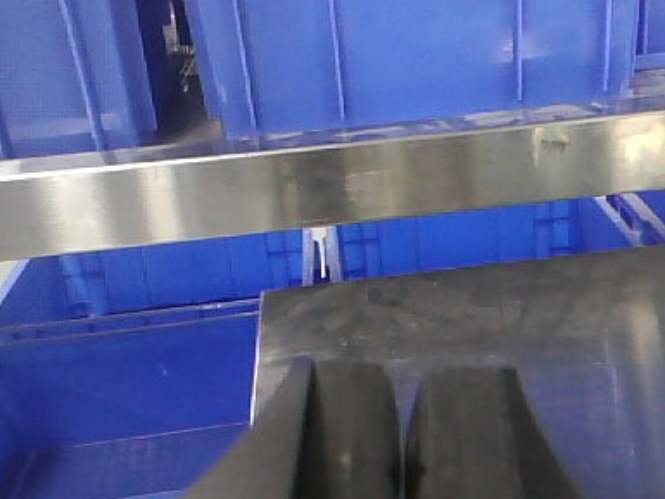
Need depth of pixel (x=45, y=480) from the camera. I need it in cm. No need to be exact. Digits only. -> 114
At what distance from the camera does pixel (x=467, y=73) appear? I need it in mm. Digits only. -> 622
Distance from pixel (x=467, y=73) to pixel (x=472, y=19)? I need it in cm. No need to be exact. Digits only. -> 4
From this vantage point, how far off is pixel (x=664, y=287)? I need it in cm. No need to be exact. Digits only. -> 56
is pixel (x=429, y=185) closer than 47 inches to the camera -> Yes
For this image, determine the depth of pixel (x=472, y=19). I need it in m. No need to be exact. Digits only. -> 0.61
